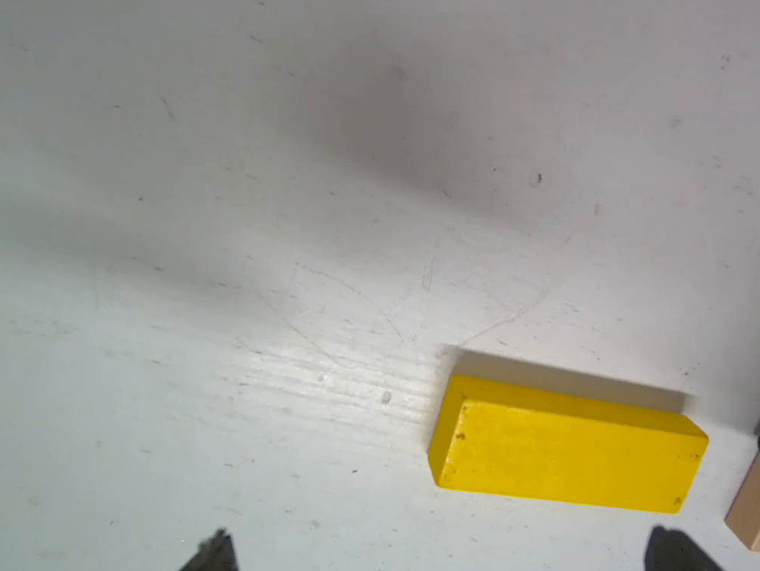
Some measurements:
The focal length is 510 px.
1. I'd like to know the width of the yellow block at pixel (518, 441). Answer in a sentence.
The yellow block at pixel (518, 441) is roughly 3.3 centimeters across.
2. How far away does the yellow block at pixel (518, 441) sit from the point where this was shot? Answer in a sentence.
The z-distance from the camera to the yellow block at pixel (518, 441) is 15.8 centimeters.
